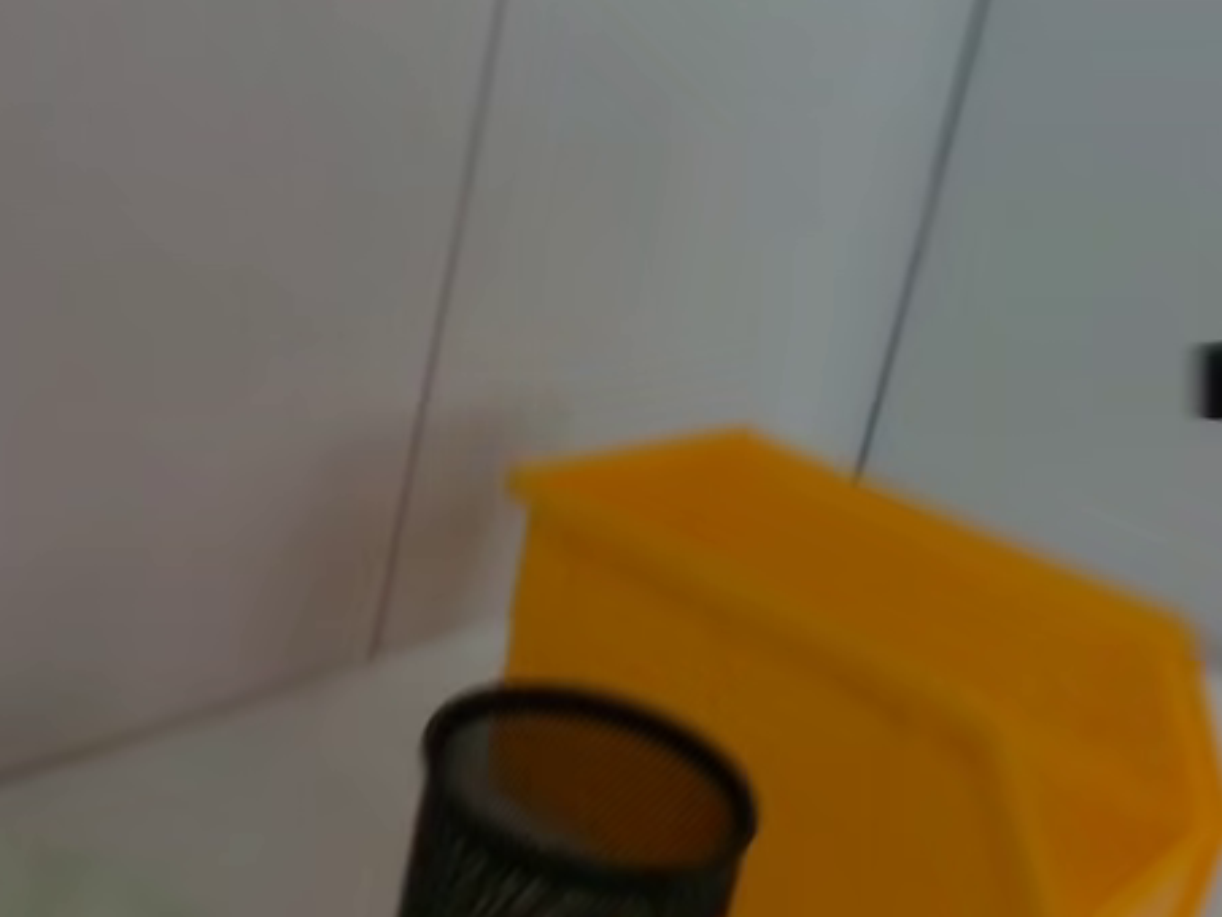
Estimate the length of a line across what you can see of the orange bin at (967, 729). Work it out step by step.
Actual span ≈ 22.2 cm
Edge pixels: (511, 675), (1199, 675)
Apparent span = 1199 - 511 = 688 px
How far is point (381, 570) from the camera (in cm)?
62.3
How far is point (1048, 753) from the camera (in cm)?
55.6
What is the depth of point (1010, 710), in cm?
56.4
